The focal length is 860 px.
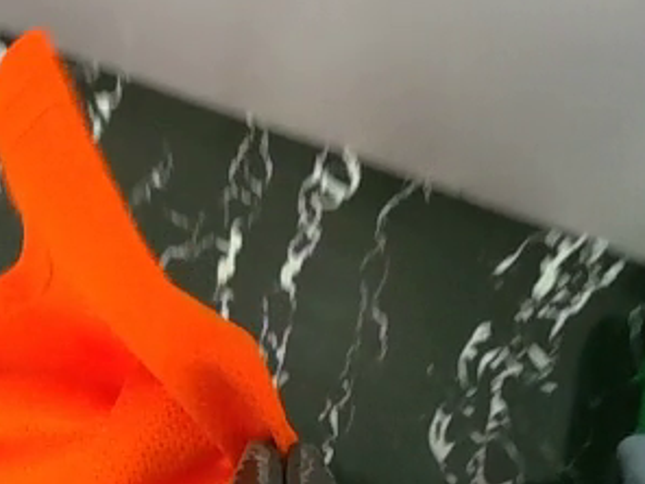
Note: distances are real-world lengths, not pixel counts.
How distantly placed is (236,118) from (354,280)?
11.5 cm

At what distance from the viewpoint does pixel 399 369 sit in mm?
438

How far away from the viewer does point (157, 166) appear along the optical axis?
470 millimetres

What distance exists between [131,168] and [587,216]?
0.809 feet

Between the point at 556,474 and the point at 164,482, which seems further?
the point at 556,474

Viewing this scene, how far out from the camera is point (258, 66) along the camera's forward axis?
449 millimetres

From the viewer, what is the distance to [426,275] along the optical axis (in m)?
0.46

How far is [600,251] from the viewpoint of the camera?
48.2cm

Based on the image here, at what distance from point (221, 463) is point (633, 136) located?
30.7 centimetres

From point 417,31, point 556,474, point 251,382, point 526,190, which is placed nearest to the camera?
point 251,382

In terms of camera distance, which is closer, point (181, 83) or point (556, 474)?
point (556, 474)

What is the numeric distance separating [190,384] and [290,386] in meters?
0.28

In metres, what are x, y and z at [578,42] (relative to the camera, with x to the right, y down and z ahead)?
(0.104, -0.080, 0.363)

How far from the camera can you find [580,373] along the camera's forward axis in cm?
45.0

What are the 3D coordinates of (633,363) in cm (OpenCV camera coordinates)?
(16.6, 6.5, 45.7)

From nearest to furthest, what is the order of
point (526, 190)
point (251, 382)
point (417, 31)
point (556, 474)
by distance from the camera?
point (251, 382) → point (417, 31) → point (556, 474) → point (526, 190)

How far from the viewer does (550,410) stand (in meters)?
0.44

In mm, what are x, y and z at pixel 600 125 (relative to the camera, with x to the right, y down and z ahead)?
(126, -52, 402)

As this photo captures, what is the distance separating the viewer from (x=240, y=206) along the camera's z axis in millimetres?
466

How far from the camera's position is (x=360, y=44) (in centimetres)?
40.8

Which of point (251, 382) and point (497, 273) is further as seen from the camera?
point (497, 273)

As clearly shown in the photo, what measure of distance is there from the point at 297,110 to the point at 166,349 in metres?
0.33

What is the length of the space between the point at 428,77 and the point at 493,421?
0.569 feet
